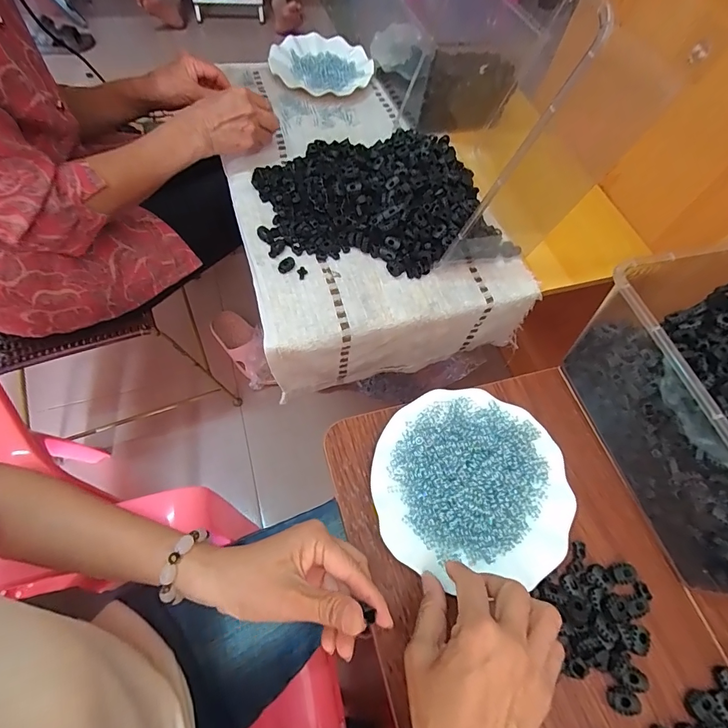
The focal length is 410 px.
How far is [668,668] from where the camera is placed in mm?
344

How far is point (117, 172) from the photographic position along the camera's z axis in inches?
19.17

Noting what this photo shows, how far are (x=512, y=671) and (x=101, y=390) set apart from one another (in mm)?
939

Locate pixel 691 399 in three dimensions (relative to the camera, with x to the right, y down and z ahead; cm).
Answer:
(32.6, 3.5, 40.6)

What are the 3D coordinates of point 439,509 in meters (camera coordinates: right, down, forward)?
(0.067, 0.130, 0.363)

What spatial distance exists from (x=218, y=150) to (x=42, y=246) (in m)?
0.25

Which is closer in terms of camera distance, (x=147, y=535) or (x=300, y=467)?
(x=147, y=535)

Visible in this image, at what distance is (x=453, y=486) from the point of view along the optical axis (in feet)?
1.21

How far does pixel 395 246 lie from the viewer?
1.779 feet

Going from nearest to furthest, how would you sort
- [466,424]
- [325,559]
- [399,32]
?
[325,559]
[466,424]
[399,32]

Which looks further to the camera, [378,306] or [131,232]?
[131,232]

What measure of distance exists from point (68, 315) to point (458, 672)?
2.030ft

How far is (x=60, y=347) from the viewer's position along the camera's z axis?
1.974 ft

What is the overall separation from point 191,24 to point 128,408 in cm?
141.5

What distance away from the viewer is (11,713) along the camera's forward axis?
197 mm

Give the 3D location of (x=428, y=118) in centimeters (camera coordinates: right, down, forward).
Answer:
(10.4, -39.6, 65.8)

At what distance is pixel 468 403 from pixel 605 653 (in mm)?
229

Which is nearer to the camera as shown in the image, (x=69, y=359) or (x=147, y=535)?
(x=147, y=535)

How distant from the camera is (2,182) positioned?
402 millimetres

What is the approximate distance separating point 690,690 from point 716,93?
64.4cm

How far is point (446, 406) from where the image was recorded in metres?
0.41

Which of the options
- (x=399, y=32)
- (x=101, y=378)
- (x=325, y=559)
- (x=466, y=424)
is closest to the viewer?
(x=325, y=559)

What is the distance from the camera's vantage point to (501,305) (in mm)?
552
